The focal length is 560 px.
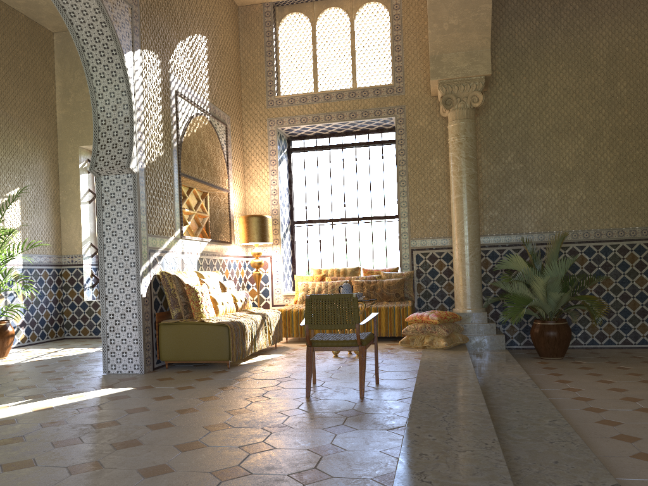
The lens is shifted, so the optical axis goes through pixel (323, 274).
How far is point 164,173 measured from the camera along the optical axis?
31.5ft

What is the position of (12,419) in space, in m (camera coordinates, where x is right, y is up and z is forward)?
(-3.34, -1.56, 6.02)

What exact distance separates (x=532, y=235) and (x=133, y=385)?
877 cm

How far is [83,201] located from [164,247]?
6.39m

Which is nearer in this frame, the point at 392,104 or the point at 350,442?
the point at 350,442

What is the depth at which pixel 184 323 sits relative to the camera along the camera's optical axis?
8.90 metres

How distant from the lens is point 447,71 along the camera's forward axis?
37.6 ft

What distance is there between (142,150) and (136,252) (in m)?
1.65

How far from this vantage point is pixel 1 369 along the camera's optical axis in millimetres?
9707

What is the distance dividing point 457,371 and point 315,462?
4.15 metres

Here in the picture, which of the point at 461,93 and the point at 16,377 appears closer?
the point at 16,377

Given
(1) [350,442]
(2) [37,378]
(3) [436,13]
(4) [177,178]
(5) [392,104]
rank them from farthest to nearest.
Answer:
(5) [392,104] → (3) [436,13] → (4) [177,178] → (2) [37,378] → (1) [350,442]

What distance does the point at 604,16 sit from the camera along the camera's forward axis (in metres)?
11.9

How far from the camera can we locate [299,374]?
812 cm

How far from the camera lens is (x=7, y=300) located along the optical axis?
12694 millimetres

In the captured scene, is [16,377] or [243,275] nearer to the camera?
[16,377]

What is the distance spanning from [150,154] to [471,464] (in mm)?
7183

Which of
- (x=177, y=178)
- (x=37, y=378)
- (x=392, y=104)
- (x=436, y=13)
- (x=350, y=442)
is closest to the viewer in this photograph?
(x=350, y=442)

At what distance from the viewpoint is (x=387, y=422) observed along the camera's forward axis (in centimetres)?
535

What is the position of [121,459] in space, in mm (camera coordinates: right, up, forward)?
(-1639, -1498, 4528)

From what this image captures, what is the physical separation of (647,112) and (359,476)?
11218 mm

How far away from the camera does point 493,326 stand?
1129cm

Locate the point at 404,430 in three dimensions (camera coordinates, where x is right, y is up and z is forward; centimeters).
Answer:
(72, -141, 506)
